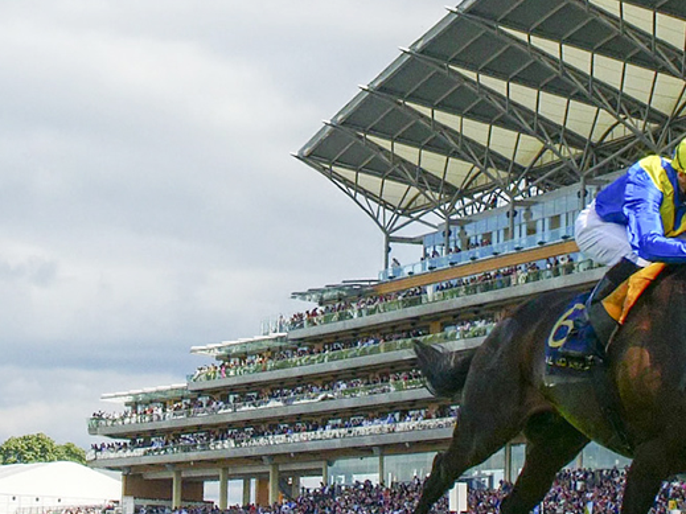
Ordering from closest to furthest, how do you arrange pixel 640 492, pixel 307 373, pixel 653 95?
pixel 640 492 → pixel 653 95 → pixel 307 373

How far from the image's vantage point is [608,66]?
5408cm

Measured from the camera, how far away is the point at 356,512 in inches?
2038

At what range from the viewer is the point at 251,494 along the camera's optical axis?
245ft

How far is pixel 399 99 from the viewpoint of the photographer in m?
60.4

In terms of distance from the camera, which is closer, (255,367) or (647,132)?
(647,132)

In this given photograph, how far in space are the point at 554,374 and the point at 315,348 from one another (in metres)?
64.9

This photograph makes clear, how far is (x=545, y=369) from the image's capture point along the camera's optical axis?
8166 mm

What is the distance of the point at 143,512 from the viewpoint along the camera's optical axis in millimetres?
74715

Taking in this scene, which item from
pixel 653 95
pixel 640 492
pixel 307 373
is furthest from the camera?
pixel 307 373

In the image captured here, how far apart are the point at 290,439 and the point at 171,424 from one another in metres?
11.0

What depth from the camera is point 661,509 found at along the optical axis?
119 feet

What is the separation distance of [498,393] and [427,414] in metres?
50.6

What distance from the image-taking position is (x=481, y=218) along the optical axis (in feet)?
227

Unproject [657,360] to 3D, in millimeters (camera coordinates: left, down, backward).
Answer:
(-1618, 530, -7406)

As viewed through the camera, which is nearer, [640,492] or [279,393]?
[640,492]

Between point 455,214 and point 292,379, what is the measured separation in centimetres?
1134

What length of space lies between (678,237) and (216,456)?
6515 centimetres

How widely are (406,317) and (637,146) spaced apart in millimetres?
12915

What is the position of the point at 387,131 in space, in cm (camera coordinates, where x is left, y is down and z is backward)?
(-203, -567, -6519)

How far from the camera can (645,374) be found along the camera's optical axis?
7401mm

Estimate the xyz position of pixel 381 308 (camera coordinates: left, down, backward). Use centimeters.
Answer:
(-177, 238, -6672)

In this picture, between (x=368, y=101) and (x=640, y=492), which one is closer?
(x=640, y=492)
